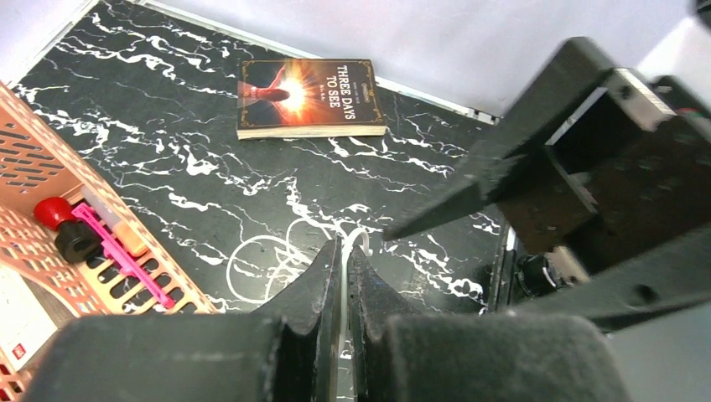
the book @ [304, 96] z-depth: 0.535 meters
